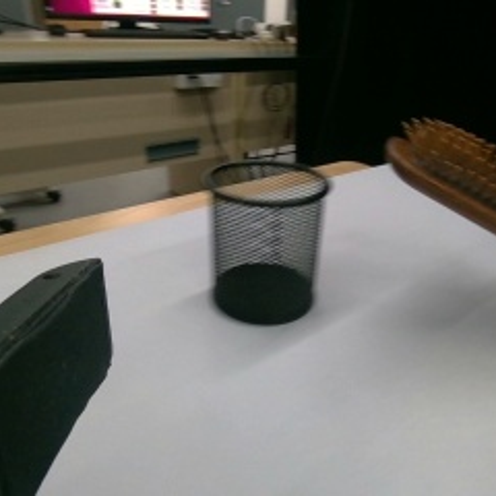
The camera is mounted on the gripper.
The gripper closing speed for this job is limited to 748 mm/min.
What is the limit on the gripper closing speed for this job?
The gripper closing speed is limited to 748 mm/min.
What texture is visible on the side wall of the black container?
A see-through wire mesh
With the gripper opened to 3 centimeters, will the cup seen at (265, 240) fit between the fingers?
No
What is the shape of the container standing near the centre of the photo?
Roughly cylindrical, with an open top
Please report the distance between the lens and the cup seen at (265, 240). Answer in centimeters. Tell me briefly.
Estimated at 29.3 centimeters.
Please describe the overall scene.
A black mesh container stands on a white surface, with a brown hairbrush partly visible at the right edge and a dark gripper part at the lower left. In the background there are other desks or benches, and part of a lit screen appears at the top.
